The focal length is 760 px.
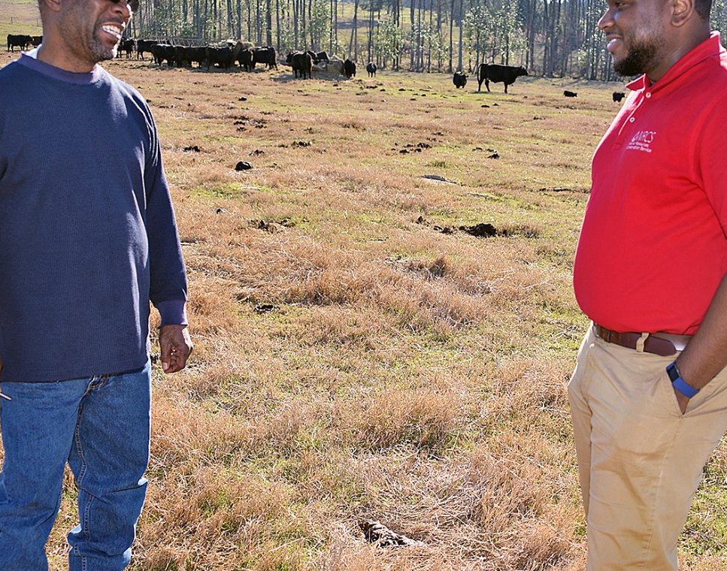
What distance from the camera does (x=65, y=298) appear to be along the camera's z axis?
233 cm

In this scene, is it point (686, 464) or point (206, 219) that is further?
point (206, 219)

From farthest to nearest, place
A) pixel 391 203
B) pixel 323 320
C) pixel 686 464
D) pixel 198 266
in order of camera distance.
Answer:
pixel 391 203
pixel 198 266
pixel 323 320
pixel 686 464

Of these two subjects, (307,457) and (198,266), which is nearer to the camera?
(307,457)

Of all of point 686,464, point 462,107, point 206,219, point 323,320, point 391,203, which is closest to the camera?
point 686,464

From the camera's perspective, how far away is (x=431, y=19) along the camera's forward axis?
77.8 m

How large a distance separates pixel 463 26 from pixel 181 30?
2419 centimetres

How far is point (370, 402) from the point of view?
15.4 feet

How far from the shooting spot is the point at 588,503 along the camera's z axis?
2473mm

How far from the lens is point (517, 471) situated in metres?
3.93

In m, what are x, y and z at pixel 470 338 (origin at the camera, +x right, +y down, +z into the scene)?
(0.86, 0.43, 6.05)

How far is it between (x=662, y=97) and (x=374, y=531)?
2.22 m

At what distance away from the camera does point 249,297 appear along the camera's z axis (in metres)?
6.64

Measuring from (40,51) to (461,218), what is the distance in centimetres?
857

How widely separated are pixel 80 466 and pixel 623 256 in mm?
1900

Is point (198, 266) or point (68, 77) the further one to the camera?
point (198, 266)

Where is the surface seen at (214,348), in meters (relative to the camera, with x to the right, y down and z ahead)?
(-1.07, 0.45, 5.47)

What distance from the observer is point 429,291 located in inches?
268

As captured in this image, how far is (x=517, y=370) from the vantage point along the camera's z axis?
5.30m

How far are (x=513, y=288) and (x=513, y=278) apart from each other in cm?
38

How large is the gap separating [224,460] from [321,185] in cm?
810

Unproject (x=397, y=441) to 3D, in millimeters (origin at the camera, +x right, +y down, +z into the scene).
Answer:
(195, 899, 4331)

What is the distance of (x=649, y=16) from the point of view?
2197 mm
